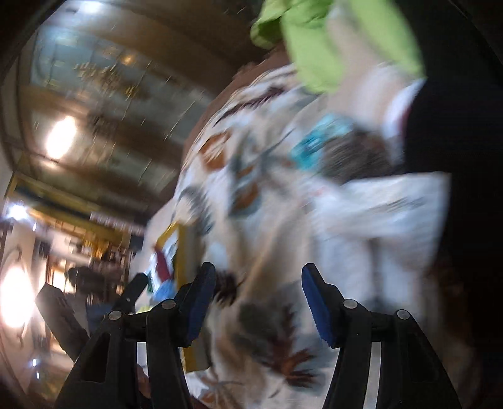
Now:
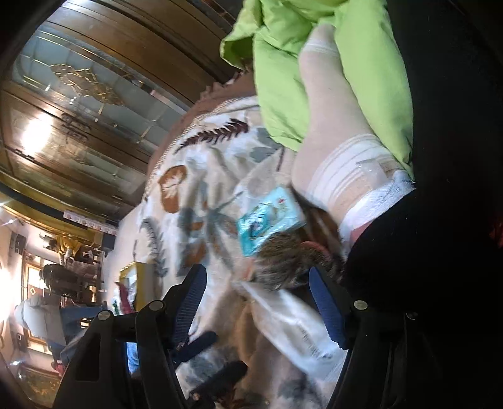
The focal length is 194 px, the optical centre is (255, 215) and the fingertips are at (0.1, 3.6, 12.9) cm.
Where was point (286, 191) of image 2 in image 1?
[334, 115]
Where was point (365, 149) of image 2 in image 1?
[389, 69]
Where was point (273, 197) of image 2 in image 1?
[323, 122]
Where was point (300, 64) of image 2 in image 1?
[328, 28]
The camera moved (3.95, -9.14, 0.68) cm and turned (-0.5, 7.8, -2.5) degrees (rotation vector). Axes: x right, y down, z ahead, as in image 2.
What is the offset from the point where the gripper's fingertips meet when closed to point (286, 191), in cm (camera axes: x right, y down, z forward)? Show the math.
Same point in image 1: (334, 115)
Lens distortion: too large to triangulate
Estimated depth ≈ 19.9 cm
Right of the camera = (x - centre x) × depth / focal length = (286 - 255) × 19.9 / 194 = 3.2 cm
Down from the camera = (y - centre y) × depth / focal length = (191 - 215) × 19.9 / 194 = -2.5 cm
From the fingertips = (right, down, depth) - fingertips = (3.2, -2.5, 19.9) - (0.1, 3.6, 12.9) = (3.1, -6.1, 7.0) cm
Between the fingers? no
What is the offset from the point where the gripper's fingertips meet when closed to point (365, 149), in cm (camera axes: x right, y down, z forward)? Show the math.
Same point in image 1: (389, 69)
Lens distortion: too large to triangulate
Estimated depth ≈ 12.4 cm
Right of the camera ≈ 8.3 cm
Down from the camera ≈ -5.0 cm
From the fingertips = (right, down, depth) - fingertips = (8.3, -5.0, 12.4) - (0.1, 3.6, 12.9) = (8.2, -8.6, -0.5) cm
Between the fingers? no
